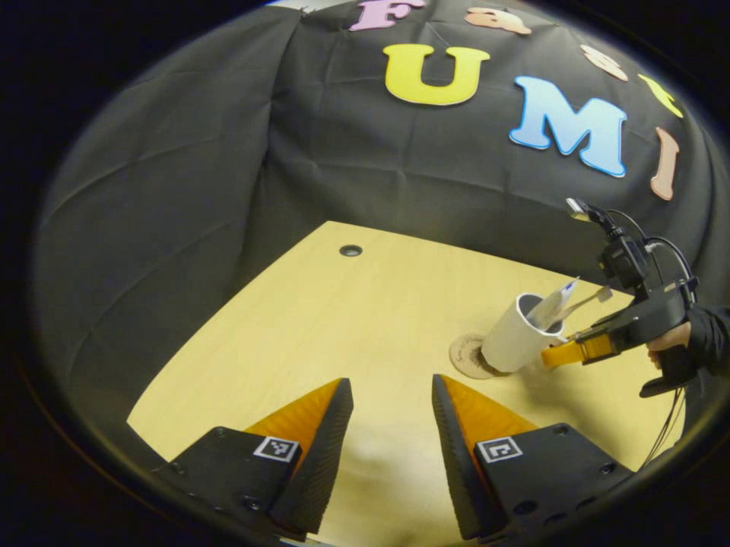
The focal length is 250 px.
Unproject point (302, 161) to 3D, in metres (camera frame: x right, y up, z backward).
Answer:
(-0.257, 0.493, -0.837)

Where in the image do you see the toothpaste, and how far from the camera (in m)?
(553,303), 0.238 m

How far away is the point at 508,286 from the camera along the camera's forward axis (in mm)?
554

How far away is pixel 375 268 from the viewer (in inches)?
22.56

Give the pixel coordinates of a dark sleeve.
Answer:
(703, 343)

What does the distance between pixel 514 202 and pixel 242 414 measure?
3.027 feet

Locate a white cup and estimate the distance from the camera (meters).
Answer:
(511, 343), 0.287 meters

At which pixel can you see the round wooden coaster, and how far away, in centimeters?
(464, 356), 36.2 centimeters

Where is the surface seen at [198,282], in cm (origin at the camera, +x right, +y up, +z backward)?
(-62.5, -3.5, -74.9)

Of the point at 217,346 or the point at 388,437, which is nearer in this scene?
the point at 388,437

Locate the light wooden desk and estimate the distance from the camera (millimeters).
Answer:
(334, 327), 409 millimeters

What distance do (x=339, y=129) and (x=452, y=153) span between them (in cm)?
41.4

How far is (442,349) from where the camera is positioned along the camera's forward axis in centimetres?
37.9

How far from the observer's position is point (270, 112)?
2.479ft

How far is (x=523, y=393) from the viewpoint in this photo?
0.290 m

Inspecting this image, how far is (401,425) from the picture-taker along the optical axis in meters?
0.260

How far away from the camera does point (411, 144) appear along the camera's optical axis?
2.277 ft

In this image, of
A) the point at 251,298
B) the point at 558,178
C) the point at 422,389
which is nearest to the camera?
the point at 422,389

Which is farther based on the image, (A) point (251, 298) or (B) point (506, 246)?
(B) point (506, 246)

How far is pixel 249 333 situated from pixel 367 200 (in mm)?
653

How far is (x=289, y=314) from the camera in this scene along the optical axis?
422 millimetres

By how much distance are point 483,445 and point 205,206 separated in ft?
3.067
